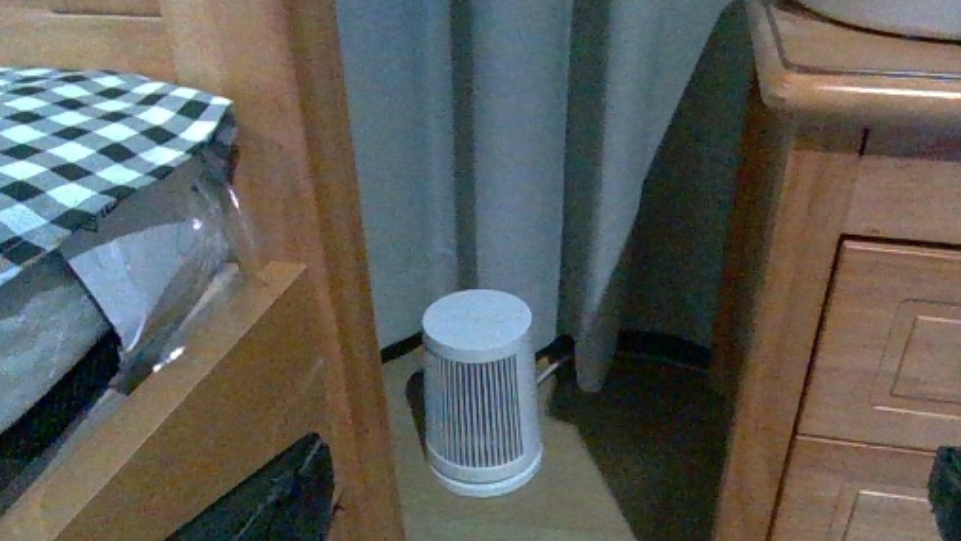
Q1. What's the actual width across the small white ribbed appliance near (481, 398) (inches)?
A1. 4.6 in

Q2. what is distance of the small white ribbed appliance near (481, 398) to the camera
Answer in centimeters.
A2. 77.9 cm

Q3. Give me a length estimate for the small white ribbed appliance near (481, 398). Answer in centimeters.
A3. 22.4 cm

